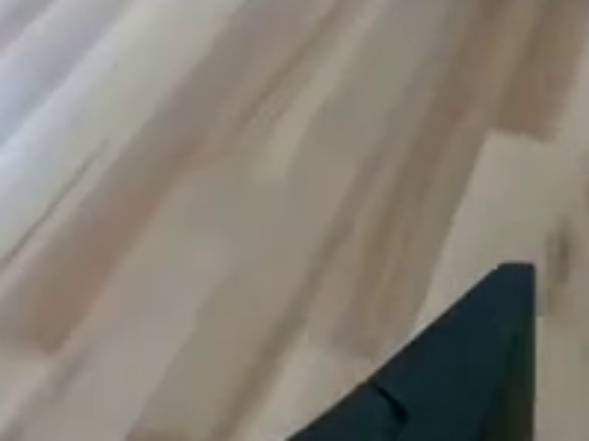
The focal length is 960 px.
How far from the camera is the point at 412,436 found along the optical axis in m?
0.068

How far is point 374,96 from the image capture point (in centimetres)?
47.8

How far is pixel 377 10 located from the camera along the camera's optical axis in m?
0.525

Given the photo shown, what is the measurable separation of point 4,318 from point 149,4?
208 mm

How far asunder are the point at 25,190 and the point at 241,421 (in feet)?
0.523

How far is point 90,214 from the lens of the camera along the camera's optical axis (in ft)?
1.469

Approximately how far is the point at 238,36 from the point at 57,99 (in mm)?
92

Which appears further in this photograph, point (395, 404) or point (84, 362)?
point (84, 362)

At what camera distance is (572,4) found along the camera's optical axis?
0.512 meters

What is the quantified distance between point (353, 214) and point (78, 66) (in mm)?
177

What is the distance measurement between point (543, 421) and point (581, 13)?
0.832 ft

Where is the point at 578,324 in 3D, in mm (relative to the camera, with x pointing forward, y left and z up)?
(372, -112, -42)

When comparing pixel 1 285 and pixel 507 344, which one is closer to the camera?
pixel 507 344

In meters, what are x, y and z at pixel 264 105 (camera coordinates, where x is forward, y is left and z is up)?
(0.483, 0.013, 0.056)

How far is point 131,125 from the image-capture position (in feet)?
1.593

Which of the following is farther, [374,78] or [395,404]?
[374,78]

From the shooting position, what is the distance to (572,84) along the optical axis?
18.42 inches

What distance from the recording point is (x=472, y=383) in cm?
7.5

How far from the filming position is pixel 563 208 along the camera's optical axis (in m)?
0.413

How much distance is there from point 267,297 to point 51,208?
11.0 centimetres

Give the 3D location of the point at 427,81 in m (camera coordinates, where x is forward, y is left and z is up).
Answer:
(0.482, -0.067, 0.070)
